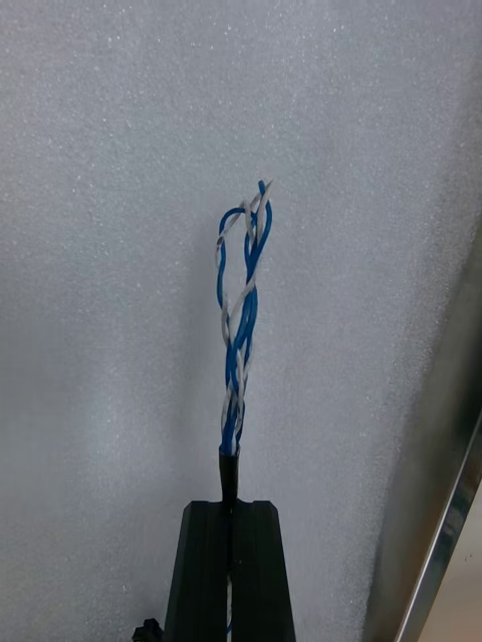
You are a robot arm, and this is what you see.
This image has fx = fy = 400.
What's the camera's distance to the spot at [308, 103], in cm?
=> Around 10.0 centimeters
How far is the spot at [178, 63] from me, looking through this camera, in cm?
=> Around 8.9 centimeters
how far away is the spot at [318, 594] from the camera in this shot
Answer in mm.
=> Around 161 millimeters
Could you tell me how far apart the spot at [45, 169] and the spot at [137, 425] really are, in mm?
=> Around 71 millimeters
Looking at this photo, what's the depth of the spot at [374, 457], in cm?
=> Around 14.7 centimeters
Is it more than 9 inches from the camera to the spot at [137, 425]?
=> No
